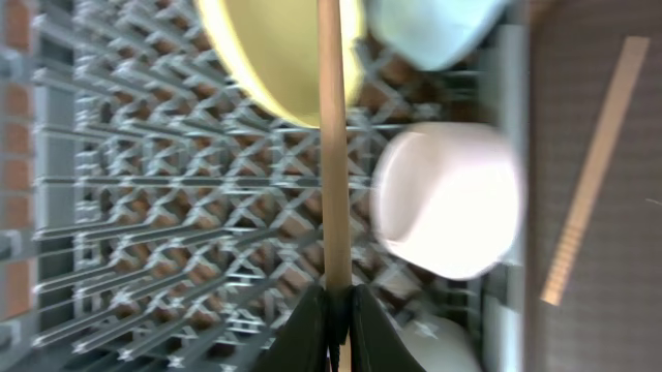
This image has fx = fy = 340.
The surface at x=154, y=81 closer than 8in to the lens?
No
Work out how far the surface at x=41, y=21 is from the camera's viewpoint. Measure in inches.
Around 14.6in.
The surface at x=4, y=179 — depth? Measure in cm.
I'd estimate 34.3cm.
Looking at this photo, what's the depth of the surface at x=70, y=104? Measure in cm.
Somewhere near 39.6cm.
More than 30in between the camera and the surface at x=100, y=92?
No
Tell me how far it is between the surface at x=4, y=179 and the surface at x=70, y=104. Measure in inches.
Roughly 4.2in.
